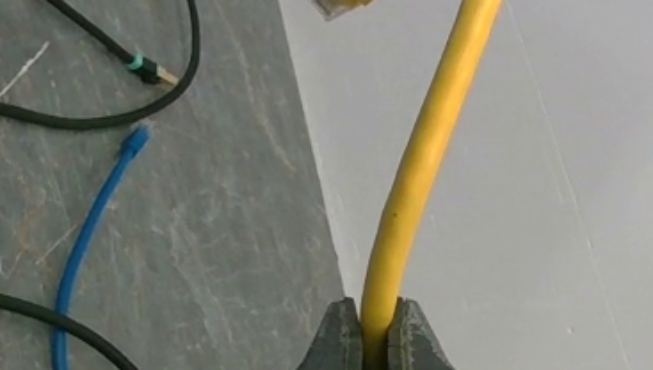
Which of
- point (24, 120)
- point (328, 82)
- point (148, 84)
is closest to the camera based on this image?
point (24, 120)

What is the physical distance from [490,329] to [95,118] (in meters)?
0.403

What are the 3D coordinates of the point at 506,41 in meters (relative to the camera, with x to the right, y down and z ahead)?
(0.179, -0.141, 0.756)

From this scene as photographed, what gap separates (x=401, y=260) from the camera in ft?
0.404

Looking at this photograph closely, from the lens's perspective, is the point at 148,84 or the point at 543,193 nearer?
the point at 148,84

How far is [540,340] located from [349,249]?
0.684 ft

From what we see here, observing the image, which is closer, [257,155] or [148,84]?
[148,84]

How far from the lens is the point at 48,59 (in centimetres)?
46.1

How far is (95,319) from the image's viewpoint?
1.370ft

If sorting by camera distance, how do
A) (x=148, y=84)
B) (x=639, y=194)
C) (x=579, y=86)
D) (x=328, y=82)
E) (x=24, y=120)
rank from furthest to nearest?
(x=328, y=82) → (x=579, y=86) → (x=639, y=194) → (x=148, y=84) → (x=24, y=120)

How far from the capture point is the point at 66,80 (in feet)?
1.540

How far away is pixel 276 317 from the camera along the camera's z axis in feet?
1.969

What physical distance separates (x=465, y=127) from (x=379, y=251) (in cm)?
64.7

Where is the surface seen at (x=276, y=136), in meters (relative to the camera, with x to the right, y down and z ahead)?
(-0.044, -0.045, 0.727)

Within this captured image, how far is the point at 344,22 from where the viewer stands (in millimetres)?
838

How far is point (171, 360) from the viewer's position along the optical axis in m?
0.464

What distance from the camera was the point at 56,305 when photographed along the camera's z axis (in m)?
0.391

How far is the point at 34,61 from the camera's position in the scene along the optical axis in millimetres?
450

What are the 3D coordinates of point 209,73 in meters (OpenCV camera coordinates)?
(-0.095, -0.091, 0.648)

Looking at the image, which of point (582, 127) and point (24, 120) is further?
point (582, 127)

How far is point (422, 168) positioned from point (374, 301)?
0.076ft

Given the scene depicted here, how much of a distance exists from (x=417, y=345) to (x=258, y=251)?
20.02 inches

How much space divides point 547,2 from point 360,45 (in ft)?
0.648
